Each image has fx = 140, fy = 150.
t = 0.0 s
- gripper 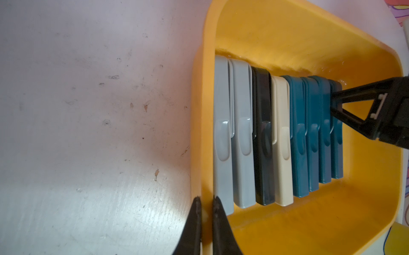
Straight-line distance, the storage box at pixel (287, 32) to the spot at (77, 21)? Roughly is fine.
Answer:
The segment joining the storage box at pixel (287, 32) and the spot at (77, 21) has a length of 7 in.
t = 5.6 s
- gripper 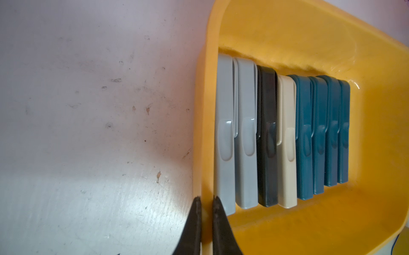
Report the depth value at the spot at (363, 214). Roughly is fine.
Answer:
From where the picture was taken, the spot at (363, 214) is about 8 in away.
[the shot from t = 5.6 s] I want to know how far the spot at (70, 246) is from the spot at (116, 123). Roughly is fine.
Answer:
The spot at (70, 246) and the spot at (116, 123) are 4 in apart.
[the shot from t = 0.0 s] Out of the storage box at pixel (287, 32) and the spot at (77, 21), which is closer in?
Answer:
Of the storage box at pixel (287, 32) and the spot at (77, 21), the camera is closer to the spot at (77, 21).
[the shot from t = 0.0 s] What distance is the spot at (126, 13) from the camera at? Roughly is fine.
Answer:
The camera is separated from the spot at (126, 13) by 5 in.
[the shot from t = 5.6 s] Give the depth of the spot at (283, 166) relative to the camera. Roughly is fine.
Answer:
Measured from the camera, the spot at (283, 166) is 6 in away.
